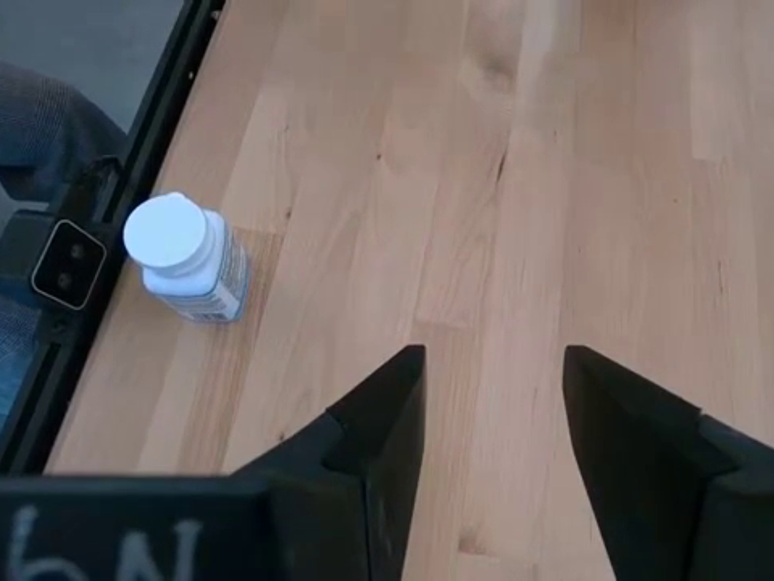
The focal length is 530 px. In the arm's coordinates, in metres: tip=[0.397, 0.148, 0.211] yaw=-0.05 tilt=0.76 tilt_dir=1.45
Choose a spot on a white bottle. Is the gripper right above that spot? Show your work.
White bottle: pixel (187, 255)
Where the gripper would land: (439, 464)
Gap right in the picture: about -0.129 m
Gap up in the picture: about 0.089 m
Picture right, in the arm's axes = (cos(yaw), sin(yaw)) = (cos(-0.05), sin(-0.05)) = (0.999, -0.050)
Picture up, in the arm's axes = (-sin(yaw), cos(yaw)) = (0.050, 0.999)
Move = gap right * picture right + gap up * picture up = -0.129 * (0.999, -0.050) + 0.089 * (0.050, 0.999) = (-0.124, 0.095) m
Target = tip + move = (0.397, 0.148) + (-0.124, 0.095) = (0.273, 0.243) m
Distance to move = sqrt((-0.124)^2 + 0.095^2) = 0.156 m
Lined up (within 0.02 m)? 0.156 >= 0.02, so no
